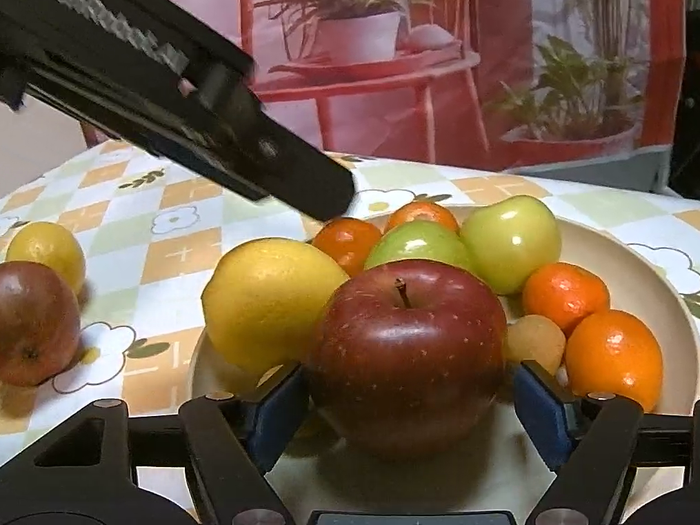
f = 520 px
1. From the camera's view, to catch the apple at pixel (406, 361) before it topples sideways into the lemon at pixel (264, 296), put the support on its right or left side?
left
2. Suppose a caption reads 'the lemon appears on the right side of the apple'. Is the caption in error?
yes
3. If an editor dragged the two together until they overlapped, respecting occlusion by depth, which of the apple or the lemon would get covered?
the lemon
4. If an ultrasonic sensor beside the lens pinged both, which echo would return first: the apple or the lemon?
the apple
5. Would turning the camera to the left make the plate at pixel (494, 470) drift toward the edge of the frame?
yes
